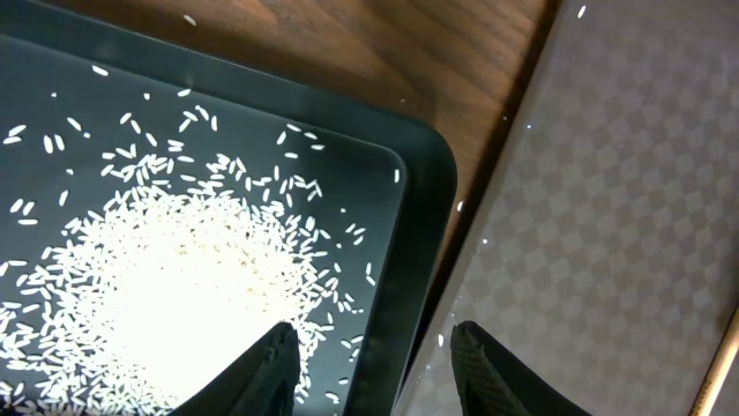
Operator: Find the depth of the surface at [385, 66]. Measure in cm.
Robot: Approximately 18.9 centimeters
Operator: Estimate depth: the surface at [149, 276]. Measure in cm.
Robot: Approximately 17.3 centimeters
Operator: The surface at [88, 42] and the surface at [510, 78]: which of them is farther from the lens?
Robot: The surface at [510, 78]
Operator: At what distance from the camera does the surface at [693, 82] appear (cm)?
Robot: Approximately 22.4 centimeters
